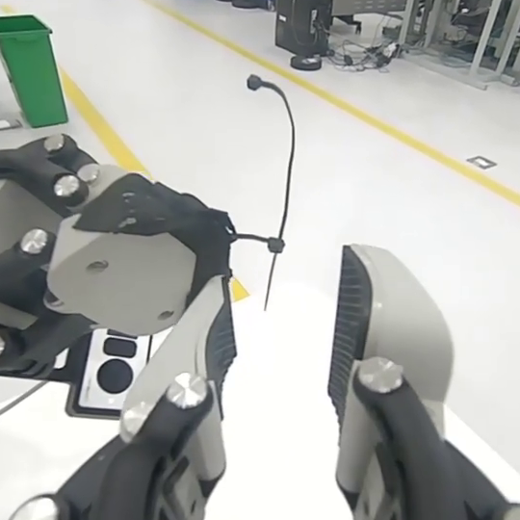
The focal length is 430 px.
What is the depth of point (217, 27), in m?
3.978
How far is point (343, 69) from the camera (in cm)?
338.4
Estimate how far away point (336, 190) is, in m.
2.017
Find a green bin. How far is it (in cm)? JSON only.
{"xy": [22, 40], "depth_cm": 199.9}
